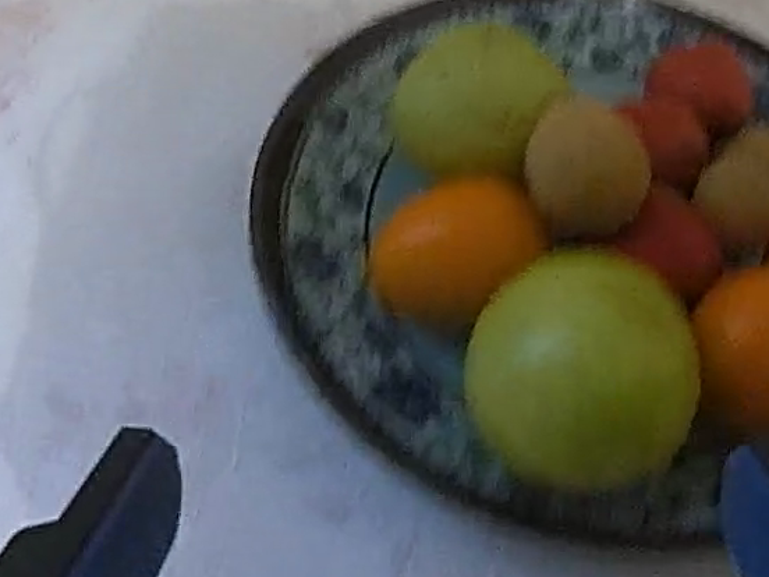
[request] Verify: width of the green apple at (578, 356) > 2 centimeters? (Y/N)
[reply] Y
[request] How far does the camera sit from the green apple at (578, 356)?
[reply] It's roughly 14 centimeters from the lens.
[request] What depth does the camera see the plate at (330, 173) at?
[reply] Maybe 21 centimeters.
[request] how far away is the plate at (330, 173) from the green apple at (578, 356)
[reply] ~9 centimeters
